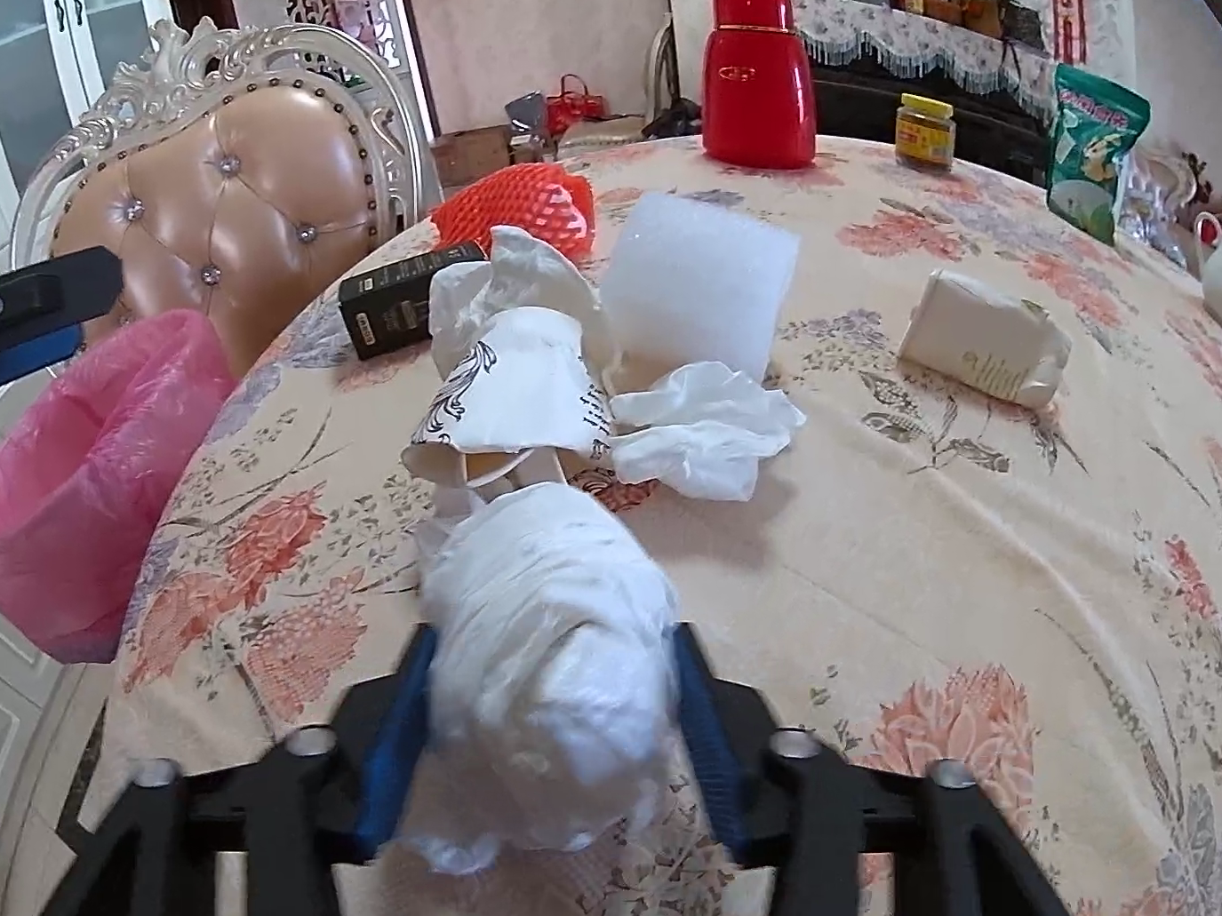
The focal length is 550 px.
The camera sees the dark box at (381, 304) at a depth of 27.0 cm.
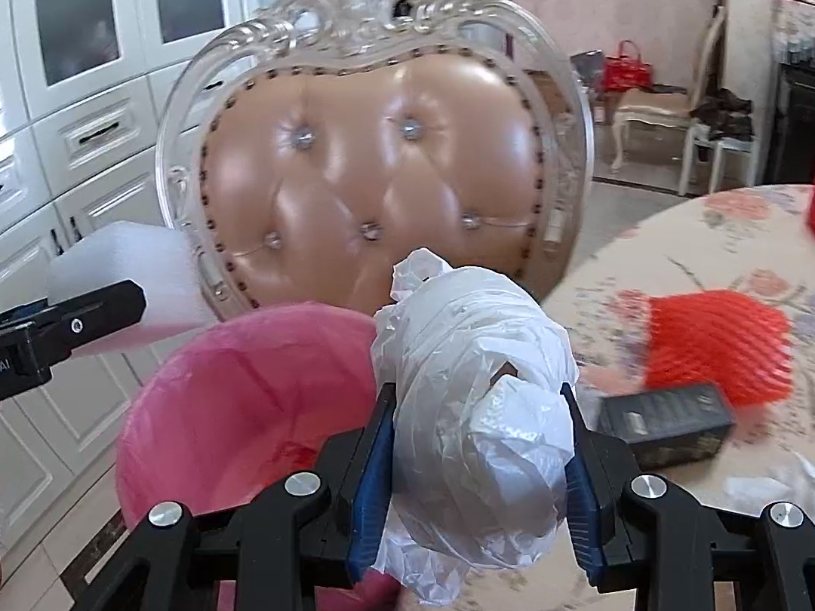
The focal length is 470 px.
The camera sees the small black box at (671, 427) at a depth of 25.2 cm.
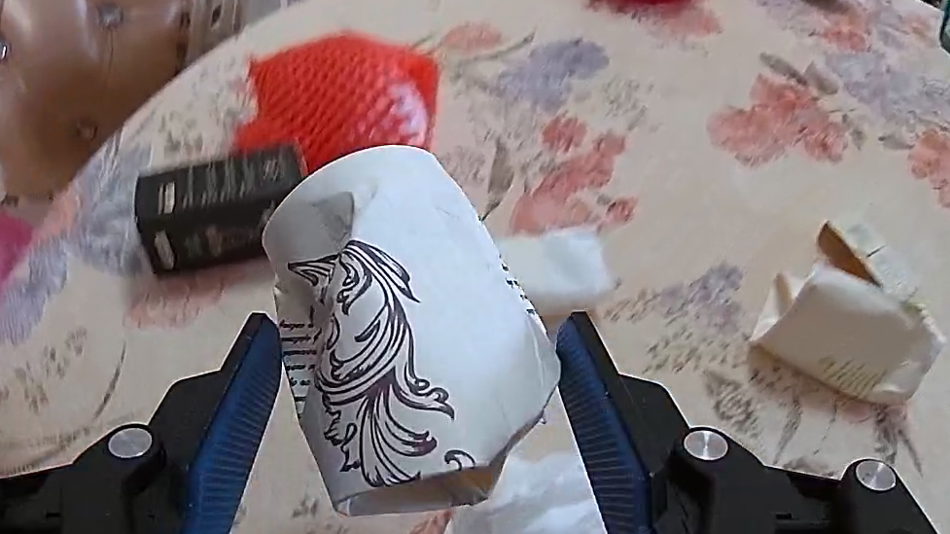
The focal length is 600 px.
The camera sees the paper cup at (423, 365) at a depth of 9.4 cm.
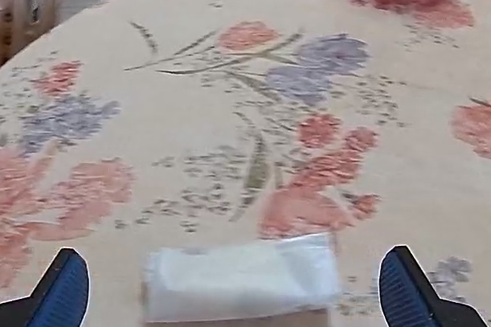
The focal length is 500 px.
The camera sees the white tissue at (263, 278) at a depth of 23.2 cm.
